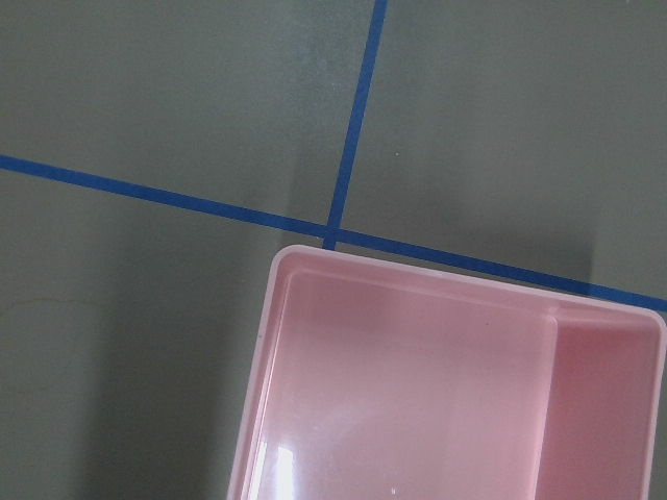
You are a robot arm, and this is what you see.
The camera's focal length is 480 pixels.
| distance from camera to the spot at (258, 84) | 382mm |
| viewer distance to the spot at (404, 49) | 395mm |
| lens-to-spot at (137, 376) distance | 359mm |
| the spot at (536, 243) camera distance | 393mm |
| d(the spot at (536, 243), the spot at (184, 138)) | 293mm |
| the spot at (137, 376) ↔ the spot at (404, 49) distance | 332mm |
